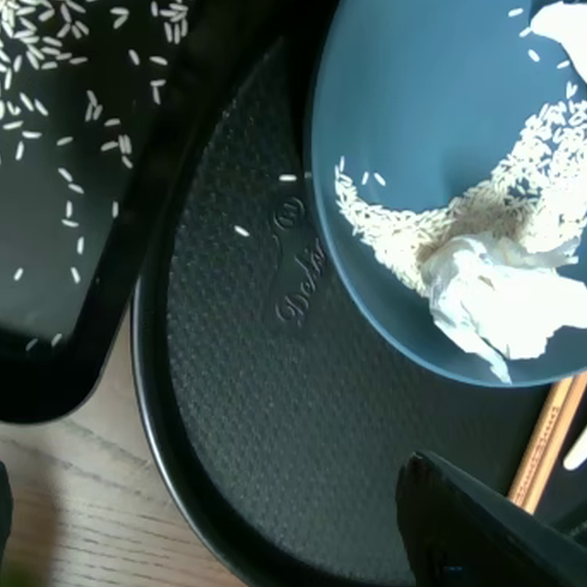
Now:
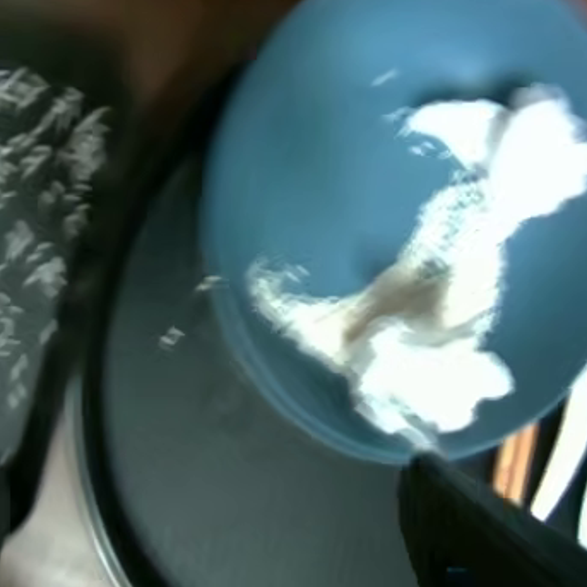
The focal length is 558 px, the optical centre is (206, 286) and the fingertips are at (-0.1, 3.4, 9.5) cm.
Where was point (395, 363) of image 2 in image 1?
[475, 282]
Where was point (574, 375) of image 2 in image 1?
out of view
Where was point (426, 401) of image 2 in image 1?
[501, 326]
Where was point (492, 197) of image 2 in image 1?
out of view
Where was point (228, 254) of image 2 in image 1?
[318, 149]
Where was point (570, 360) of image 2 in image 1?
out of view
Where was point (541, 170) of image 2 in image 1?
out of view
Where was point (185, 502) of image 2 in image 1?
[237, 400]
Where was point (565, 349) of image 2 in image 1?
out of view
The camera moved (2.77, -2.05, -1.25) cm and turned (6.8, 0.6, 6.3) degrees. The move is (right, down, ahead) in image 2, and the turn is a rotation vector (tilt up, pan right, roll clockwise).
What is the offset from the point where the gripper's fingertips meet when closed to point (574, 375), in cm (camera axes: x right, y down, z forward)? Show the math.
In image 1: out of view, so can't triangulate
Depth by eye ≈ 24.5 cm
Right of the camera ≈ 16.4 cm
Down from the camera ≈ 4.0 cm
Offset = (right, down, depth) - fingertips = (16.4, 4.0, 24.5) - (-0.1, 3.4, 9.5) = (16.5, 0.6, 15.0) cm
Would closing now pinch that exact spot? no
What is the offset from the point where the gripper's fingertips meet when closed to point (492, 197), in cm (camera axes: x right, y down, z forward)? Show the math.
In image 1: out of view, so can't triangulate
Depth by eye ≈ 26.6 cm
Right of the camera = (x - centre x) × depth / focal length = (492 - 206) × 26.6 / 558 = 13.6 cm
Down from the camera = (y - centre y) × depth / focal length = (197 - 286) × 26.6 / 558 = -4.2 cm
Offset = (right, down, depth) - fingertips = (13.6, -4.2, 26.6) - (-0.1, 3.4, 9.5) = (13.7, -7.6, 17.1) cm
Would closing now pinch that exact spot? no
